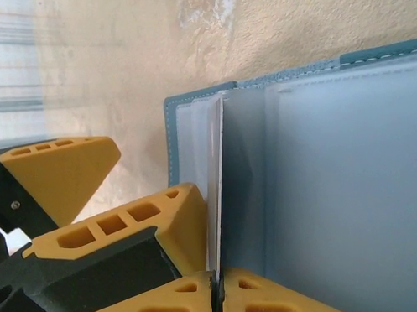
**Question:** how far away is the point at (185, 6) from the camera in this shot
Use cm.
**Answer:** 14.0 cm

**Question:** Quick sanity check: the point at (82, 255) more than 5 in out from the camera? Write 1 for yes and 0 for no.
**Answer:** 0

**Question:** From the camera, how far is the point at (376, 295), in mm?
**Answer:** 82 mm

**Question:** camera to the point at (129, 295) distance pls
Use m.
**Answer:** 0.098 m

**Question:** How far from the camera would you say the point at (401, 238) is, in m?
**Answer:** 0.075 m

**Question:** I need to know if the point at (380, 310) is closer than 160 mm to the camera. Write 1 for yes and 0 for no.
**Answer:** 1

